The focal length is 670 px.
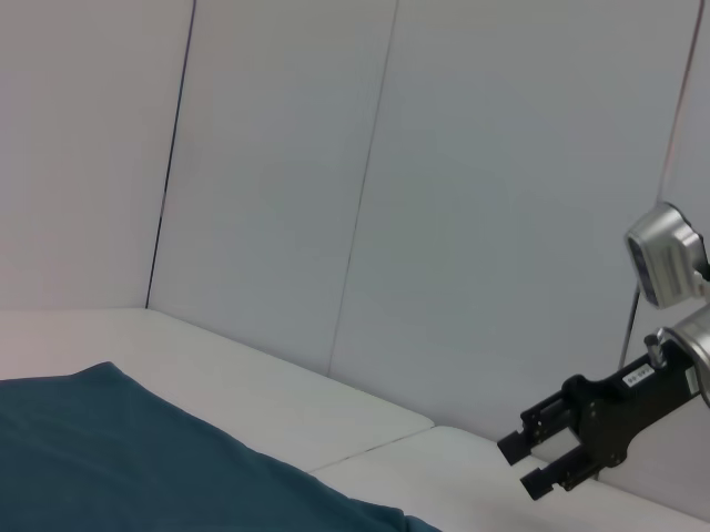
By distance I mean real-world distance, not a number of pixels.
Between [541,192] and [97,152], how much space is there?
2.175 feet

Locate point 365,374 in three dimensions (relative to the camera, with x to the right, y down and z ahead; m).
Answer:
(0.025, 0.145, 0.947)

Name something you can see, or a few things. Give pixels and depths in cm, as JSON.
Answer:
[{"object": "wall panels", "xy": [279, 166], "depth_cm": 103.6}]

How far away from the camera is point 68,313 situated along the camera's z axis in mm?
1038

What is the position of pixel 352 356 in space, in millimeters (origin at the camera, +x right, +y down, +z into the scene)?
(6, 122, 960)

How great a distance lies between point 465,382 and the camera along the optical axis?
862 millimetres

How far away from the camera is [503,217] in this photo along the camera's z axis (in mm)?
841

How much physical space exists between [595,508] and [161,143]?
0.846m

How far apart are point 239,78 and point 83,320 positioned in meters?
0.445

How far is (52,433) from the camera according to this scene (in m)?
0.592

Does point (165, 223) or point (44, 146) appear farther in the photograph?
point (165, 223)

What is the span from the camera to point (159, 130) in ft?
3.687

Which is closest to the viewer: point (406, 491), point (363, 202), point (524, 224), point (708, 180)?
point (406, 491)

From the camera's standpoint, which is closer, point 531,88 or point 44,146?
point 531,88

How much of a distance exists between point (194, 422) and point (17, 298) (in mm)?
471

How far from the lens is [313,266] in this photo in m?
1.001

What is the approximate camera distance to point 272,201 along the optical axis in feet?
3.423

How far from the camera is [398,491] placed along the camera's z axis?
622 millimetres
